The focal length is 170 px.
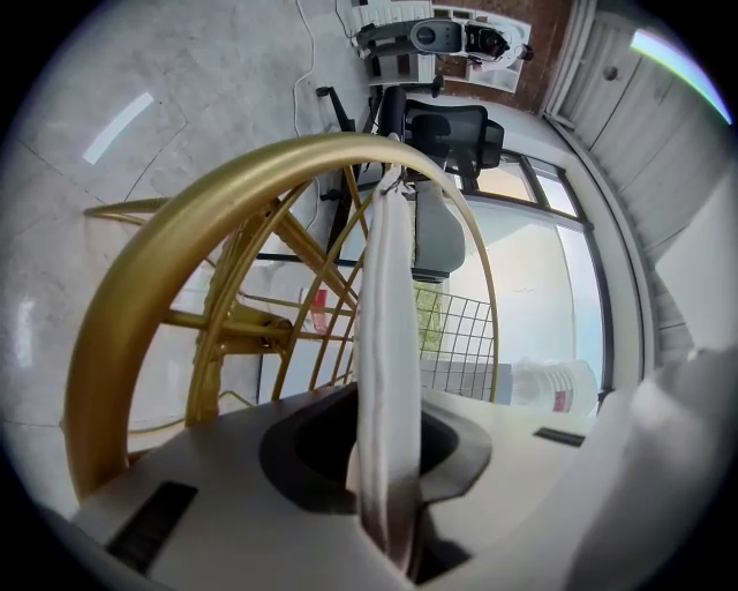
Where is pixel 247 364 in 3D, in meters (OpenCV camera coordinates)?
(-0.402, 0.227, 0.483)

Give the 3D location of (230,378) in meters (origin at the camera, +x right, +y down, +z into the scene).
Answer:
(-0.430, 0.255, 0.423)

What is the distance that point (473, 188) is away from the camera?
132.6cm

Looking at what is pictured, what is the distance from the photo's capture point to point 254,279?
1.828 ft

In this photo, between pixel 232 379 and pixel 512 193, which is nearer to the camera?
pixel 232 379

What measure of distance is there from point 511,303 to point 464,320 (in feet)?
1.36

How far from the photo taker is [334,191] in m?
0.89

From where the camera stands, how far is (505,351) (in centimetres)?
99.6

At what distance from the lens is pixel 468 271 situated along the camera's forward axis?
1.20m

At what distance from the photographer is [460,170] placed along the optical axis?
3.246 ft

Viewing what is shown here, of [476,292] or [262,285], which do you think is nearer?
[262,285]

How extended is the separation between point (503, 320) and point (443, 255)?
2.520 ft

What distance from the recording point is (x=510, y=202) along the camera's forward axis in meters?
1.21

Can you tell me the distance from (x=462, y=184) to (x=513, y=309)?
1227 mm

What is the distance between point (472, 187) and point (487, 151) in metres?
0.50

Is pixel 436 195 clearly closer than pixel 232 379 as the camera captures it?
No

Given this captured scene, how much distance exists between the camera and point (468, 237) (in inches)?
50.07
